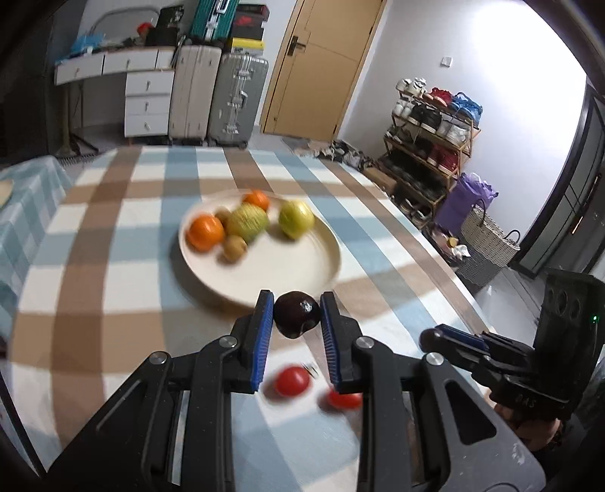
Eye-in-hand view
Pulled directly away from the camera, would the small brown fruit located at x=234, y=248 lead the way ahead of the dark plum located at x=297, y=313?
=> yes
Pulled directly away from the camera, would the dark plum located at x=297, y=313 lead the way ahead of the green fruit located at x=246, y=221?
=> no
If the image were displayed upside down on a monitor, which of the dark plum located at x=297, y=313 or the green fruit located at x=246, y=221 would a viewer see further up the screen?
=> the dark plum
